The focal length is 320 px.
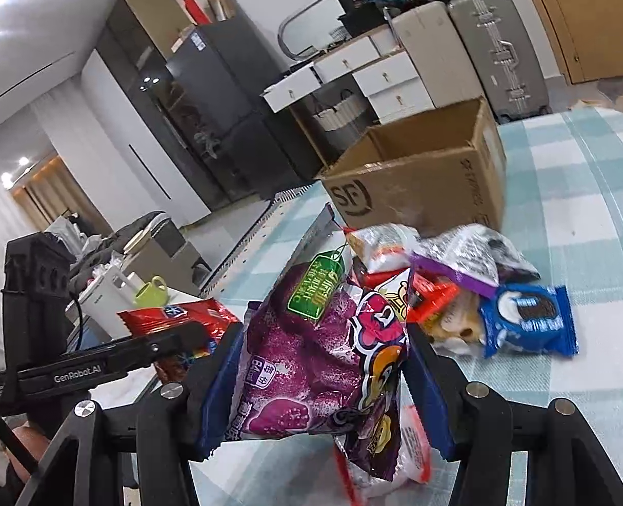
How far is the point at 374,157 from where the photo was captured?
1.509 feet

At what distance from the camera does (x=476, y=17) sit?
1056 mm

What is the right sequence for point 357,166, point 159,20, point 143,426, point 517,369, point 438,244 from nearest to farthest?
point 143,426, point 517,369, point 438,244, point 357,166, point 159,20

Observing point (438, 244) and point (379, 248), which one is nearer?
point (438, 244)

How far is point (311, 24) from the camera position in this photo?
1.832 m

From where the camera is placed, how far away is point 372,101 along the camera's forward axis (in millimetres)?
1679

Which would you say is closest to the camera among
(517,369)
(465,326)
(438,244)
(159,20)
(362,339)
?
(362,339)

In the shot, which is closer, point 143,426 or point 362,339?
point 143,426

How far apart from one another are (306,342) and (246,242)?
2.093 metres

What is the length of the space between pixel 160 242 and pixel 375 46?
1730 mm

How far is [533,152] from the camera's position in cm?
35.2

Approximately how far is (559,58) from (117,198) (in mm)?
4318

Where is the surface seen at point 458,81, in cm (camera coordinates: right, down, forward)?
(77.4, -91.7, 136.6)

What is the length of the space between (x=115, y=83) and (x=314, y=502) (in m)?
3.556

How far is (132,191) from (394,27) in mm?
3207

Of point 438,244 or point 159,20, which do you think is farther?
point 159,20

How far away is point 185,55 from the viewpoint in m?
1.882

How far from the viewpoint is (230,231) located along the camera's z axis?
2550mm

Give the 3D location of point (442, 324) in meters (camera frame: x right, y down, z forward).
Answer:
(0.103, 0.057, 0.229)

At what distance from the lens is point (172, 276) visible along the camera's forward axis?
141.9cm

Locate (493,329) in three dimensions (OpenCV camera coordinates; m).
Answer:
(0.124, 0.053, 0.186)

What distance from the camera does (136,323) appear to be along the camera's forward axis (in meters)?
0.196

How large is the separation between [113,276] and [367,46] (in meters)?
1.658
